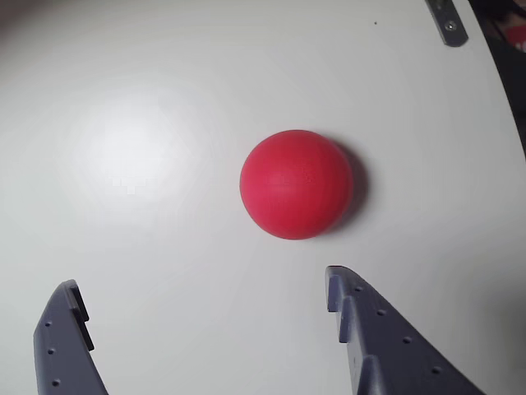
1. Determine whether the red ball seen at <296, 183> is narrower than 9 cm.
yep
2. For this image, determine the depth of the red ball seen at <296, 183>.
The estimated depth of the red ball seen at <296, 183> from the camera is 22.2 cm.
